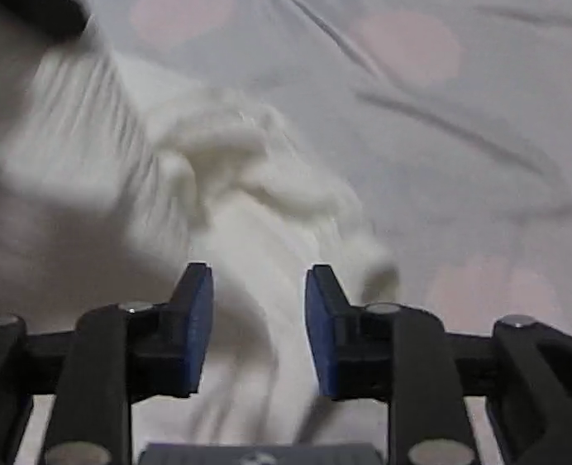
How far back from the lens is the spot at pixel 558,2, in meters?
About 0.355 meters
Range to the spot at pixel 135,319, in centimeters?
About 9.7 centimeters
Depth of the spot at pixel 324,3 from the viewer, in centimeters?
About 36.8 centimeters
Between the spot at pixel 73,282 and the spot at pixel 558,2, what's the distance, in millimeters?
About 333 millimeters
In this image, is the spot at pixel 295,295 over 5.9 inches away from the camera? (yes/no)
Yes
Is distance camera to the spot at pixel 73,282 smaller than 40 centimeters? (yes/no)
Yes
